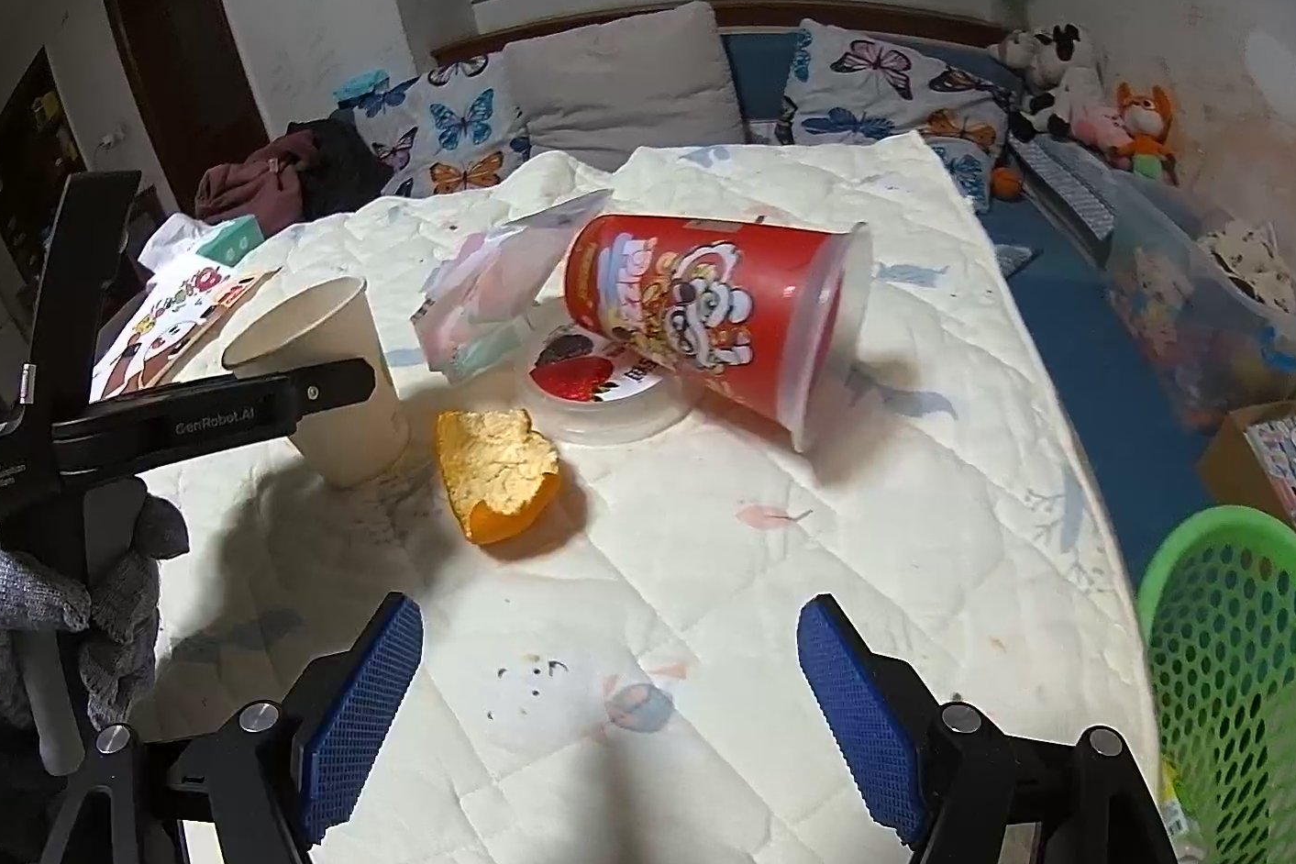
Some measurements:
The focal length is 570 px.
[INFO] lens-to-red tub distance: 19.0 cm
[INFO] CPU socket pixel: CPU socket not visible
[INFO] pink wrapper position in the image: column 486, row 291
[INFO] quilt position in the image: column 789, row 593
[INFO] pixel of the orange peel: column 504, row 474
